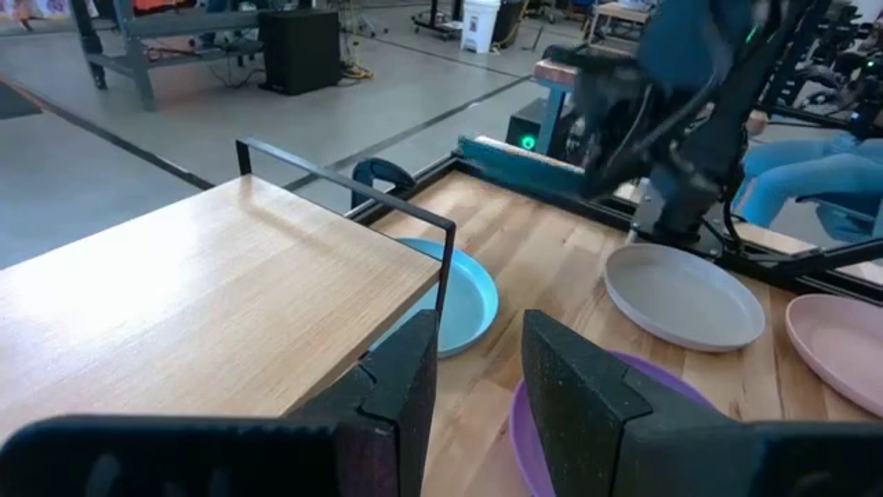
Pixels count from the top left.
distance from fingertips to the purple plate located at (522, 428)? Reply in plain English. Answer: Around 28.7 cm, I'd say.
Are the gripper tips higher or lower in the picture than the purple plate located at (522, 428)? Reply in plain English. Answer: The gripper tips are higher in the picture.
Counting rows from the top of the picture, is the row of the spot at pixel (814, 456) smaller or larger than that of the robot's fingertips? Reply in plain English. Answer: The row number is larger for the spot at pixel (814, 456).
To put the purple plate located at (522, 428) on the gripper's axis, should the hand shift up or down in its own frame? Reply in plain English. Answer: Move the gripper down.
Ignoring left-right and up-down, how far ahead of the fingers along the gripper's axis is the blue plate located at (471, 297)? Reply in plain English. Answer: It's 36.5 cm.
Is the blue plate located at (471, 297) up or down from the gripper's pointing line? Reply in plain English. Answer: The gripper should go down.
